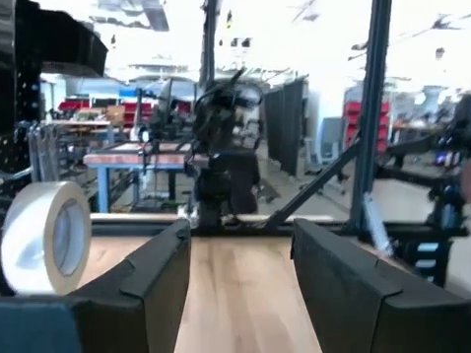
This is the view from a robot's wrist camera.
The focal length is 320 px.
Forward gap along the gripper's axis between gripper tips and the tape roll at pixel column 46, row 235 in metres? 0.153m
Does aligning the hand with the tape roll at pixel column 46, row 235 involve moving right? No
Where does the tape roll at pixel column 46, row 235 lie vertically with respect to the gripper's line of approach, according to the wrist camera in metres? Down by 0.090m
